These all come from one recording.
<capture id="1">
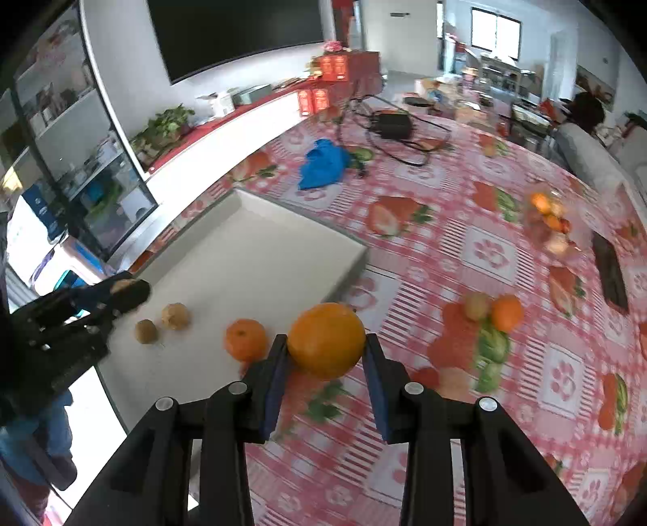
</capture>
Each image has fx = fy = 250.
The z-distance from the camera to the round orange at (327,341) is 10.0 cm.
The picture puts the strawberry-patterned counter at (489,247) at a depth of 25.6 cm.
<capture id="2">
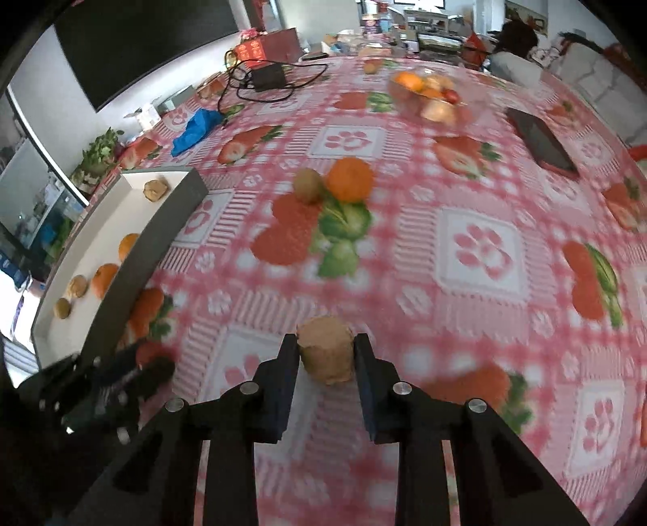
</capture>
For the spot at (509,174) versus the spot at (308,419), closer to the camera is the spot at (308,419).
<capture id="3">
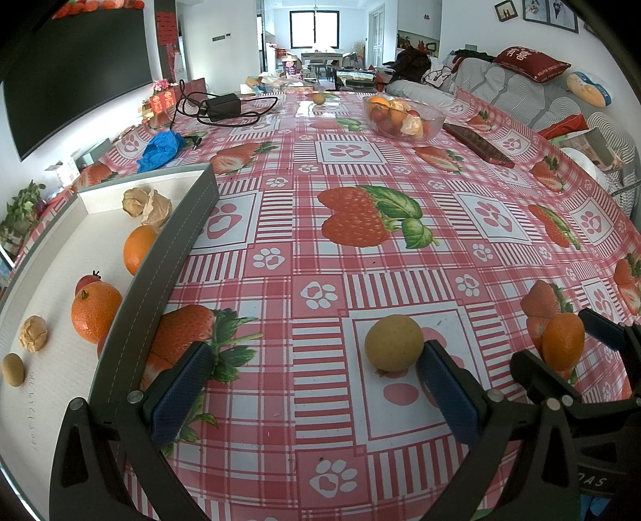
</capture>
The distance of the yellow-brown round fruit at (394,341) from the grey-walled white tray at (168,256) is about 13.1 cm.
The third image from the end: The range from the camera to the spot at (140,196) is 114.8 cm.
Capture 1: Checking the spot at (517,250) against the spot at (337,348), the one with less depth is the spot at (337,348).
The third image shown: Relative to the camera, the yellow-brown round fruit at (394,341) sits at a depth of 9.7 cm.
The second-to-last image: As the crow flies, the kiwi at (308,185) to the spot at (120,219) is 27.9 cm.
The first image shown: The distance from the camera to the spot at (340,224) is 29.7 cm.
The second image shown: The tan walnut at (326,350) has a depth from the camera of 10.1 cm.
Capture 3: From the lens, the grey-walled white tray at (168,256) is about 12.9 cm away.
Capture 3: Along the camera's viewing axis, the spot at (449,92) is 168.3 cm out.
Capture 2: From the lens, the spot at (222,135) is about 30.0 cm away.
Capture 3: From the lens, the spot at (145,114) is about 164.7 cm away.
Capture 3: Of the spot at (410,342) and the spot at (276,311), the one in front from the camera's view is the spot at (410,342).
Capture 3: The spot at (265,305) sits 13.1 cm from the camera.
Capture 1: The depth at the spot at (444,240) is 26.7 cm.
